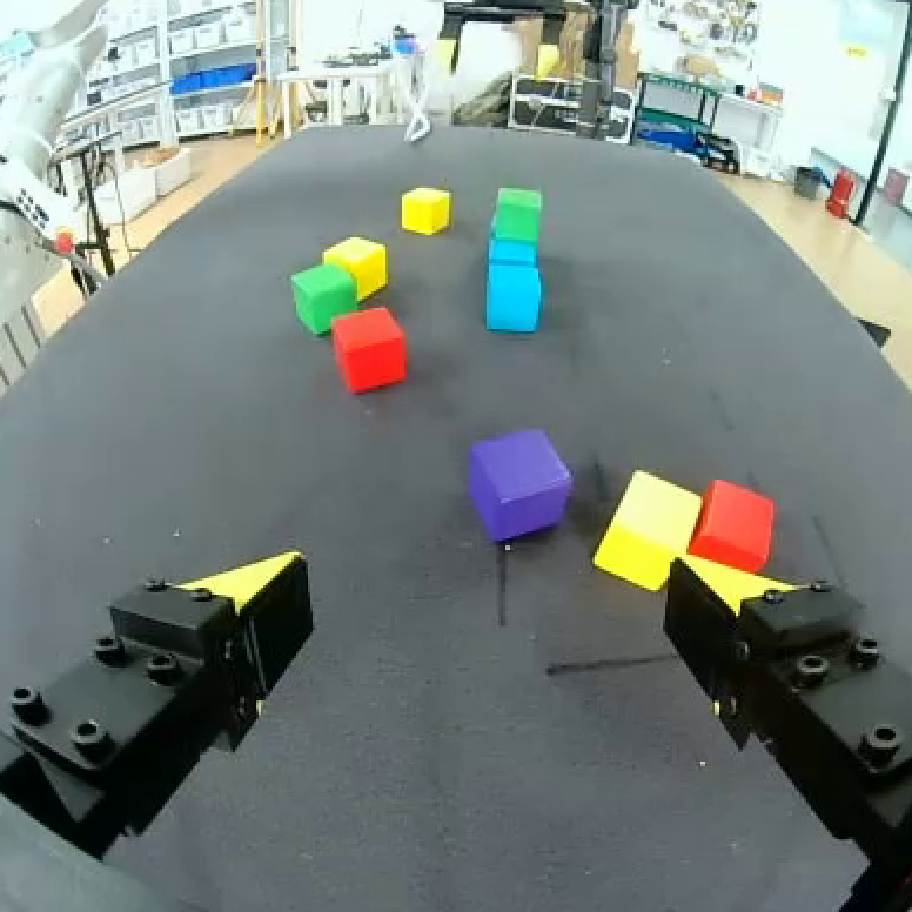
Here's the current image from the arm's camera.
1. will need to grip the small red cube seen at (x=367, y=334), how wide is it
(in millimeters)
34 mm.
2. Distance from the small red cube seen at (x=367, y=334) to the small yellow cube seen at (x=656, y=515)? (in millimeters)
158 mm.
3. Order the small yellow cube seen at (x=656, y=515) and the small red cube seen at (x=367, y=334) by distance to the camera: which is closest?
The small yellow cube.
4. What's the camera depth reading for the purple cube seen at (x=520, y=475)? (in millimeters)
181 mm.
